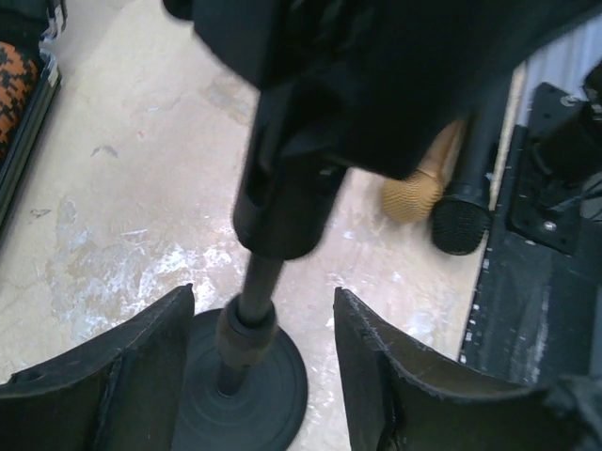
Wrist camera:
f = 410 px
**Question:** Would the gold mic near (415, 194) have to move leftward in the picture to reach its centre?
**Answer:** Yes

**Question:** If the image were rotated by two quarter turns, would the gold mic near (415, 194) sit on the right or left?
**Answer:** Left

